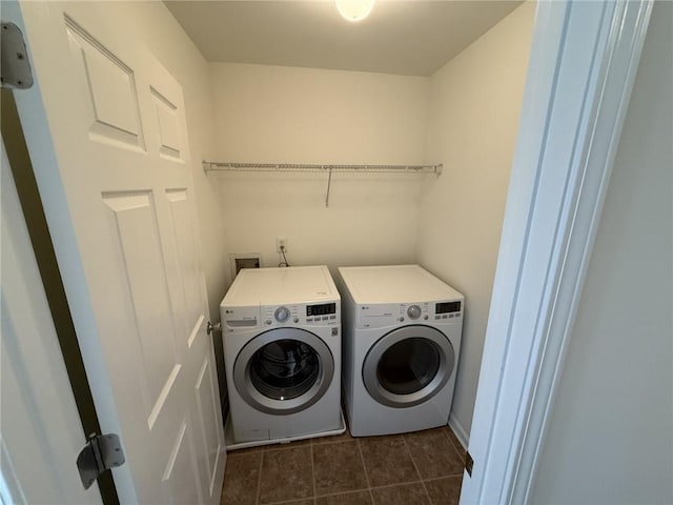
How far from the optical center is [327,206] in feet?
6.88

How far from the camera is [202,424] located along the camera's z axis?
1.12m

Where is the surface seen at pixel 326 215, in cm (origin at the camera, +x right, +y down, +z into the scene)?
(-8, -29, 211)

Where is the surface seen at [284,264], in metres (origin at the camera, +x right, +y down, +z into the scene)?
(-0.41, 0.10, 2.12)

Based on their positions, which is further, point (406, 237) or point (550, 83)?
point (406, 237)

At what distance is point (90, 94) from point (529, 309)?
36.0 inches

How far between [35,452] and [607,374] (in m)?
1.01

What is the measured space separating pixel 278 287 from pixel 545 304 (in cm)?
138

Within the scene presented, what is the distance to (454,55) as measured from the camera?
5.47ft

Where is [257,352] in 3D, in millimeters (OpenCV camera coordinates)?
(-454, 574, 1545)

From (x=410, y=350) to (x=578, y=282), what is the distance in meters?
1.41

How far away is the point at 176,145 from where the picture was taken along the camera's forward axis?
975 millimetres

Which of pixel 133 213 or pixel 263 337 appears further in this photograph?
pixel 263 337

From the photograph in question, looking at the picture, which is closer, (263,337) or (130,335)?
(130,335)

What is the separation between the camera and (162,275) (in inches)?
31.1

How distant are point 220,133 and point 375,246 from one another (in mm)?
1420

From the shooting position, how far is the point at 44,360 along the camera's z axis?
424 mm

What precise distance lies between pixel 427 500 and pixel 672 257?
1.55 metres

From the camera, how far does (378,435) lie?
172 centimetres

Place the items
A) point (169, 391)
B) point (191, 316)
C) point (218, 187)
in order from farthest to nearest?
1. point (218, 187)
2. point (191, 316)
3. point (169, 391)

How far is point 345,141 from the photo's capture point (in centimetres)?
201

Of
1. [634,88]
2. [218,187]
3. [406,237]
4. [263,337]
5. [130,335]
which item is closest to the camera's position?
[634,88]

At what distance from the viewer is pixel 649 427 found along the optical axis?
0.59 meters
